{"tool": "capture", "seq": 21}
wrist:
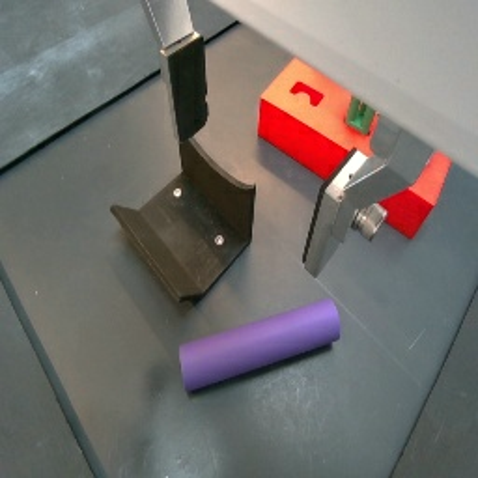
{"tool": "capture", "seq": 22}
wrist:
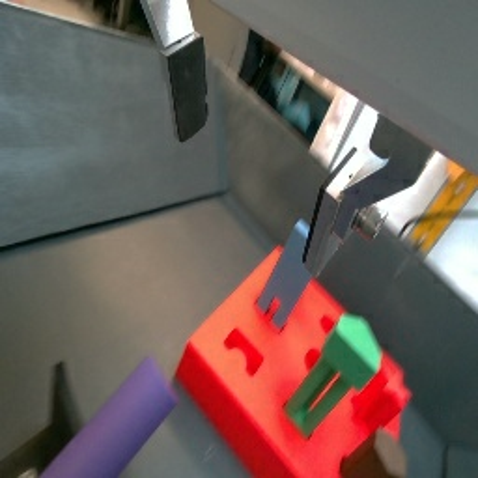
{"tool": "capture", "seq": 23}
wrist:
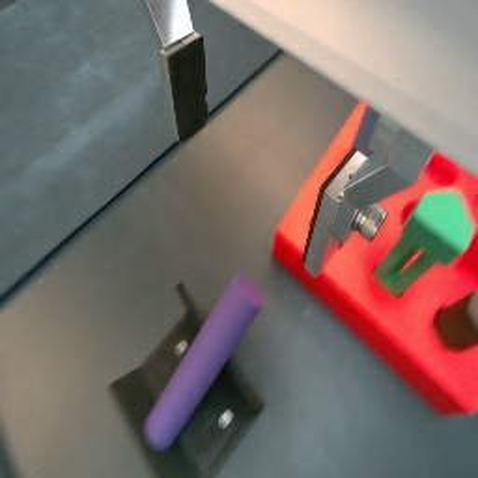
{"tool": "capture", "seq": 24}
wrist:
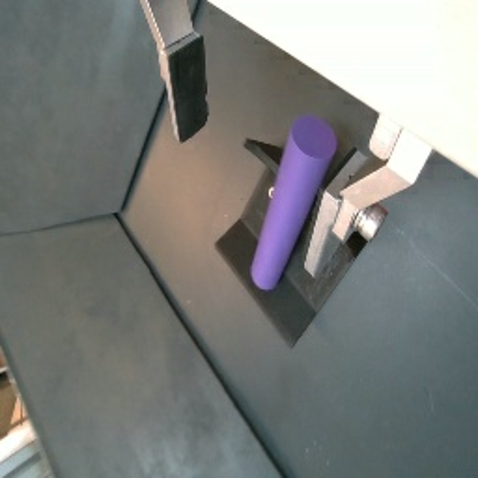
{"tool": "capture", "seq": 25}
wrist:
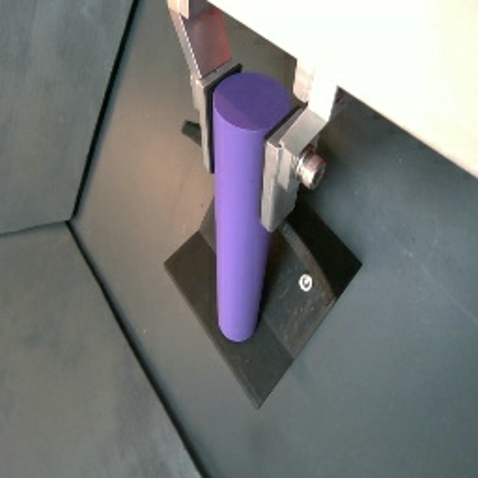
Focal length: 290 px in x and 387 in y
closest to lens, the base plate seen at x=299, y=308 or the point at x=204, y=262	base plate seen at x=299, y=308
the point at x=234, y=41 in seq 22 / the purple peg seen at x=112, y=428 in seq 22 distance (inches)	44.7
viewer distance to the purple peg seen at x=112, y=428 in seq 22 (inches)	6.8
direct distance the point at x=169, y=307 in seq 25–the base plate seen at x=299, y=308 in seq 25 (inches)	5.9
